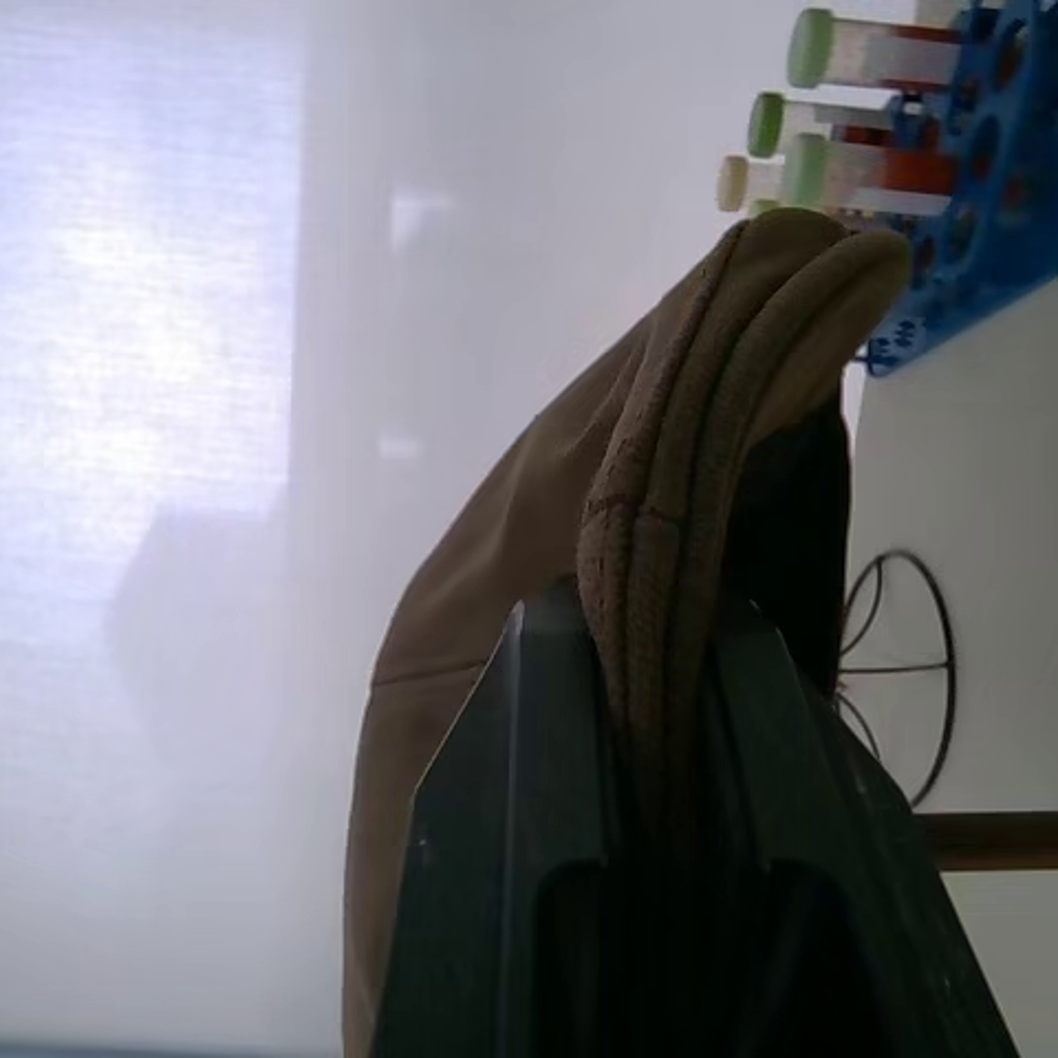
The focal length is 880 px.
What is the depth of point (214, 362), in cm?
72.9
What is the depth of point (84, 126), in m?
0.676
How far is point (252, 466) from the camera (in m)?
0.751
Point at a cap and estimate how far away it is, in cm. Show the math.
Position in the image: (765, 120)
Edge pixels: (765, 93), (765, 157)
Size in the image = 157 - 93 = 64 px
Physical size ≈ 3.4 cm
Distance = focal length × physical size / size in the image = 880 × 3.4 / 64 = 46.8 cm
